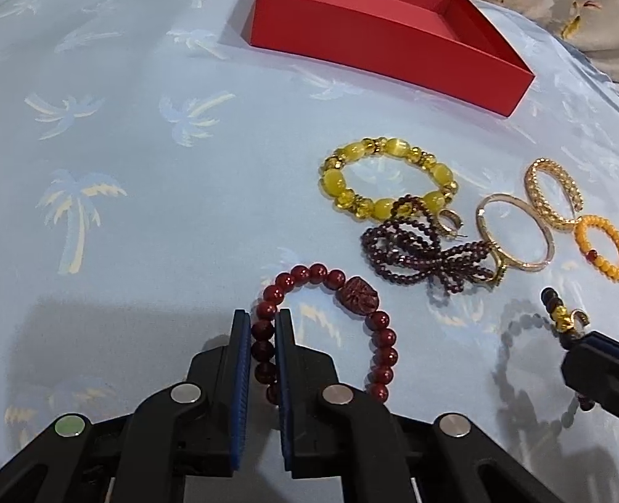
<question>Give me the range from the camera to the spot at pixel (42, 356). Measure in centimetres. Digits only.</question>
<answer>10.6</answer>
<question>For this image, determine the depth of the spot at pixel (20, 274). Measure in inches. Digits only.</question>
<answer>4.6</answer>
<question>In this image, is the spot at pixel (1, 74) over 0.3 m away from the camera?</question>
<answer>no</answer>
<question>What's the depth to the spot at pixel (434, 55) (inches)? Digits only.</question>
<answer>10.1</answer>
